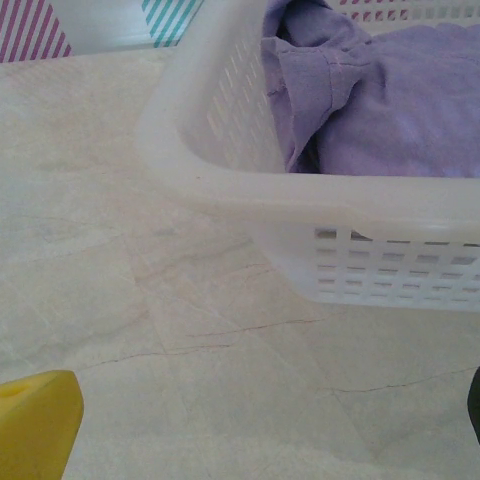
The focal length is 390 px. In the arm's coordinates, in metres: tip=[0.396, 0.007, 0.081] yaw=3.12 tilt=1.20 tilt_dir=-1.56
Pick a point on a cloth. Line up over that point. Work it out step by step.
Cloth: pixel (446, 100)
Going straight down, the gripper lands at: (291, 462)
Error right in the picture ≈ 0.071 m
Error up in the picture ≈ 0.112 m
Picture right, in the arm's axes = (cos(yaw), sin(yaw)) = (cos(3.12), sin(3.12)) = (-1.000, 0.022)
Picture up, in the arm's axes = (-sin(yaw), cos(yaw)) = (-0.022, -1.000)
Move = error right * picture right + error up * picture up = 0.071 * (-1.000, 0.022) + 0.112 * (-0.022, -1.000) = (-0.073, -0.110) m
Goal = tip + move = (0.396, 0.007) + (-0.073, -0.110) = (0.323, -0.103) m
Distance to move = sqrt((-0.073)^2 + (-0.110)^2) = 0.132 m
Lined up before moving (within 0.02 m)? 0.132 >= 0.02, so no
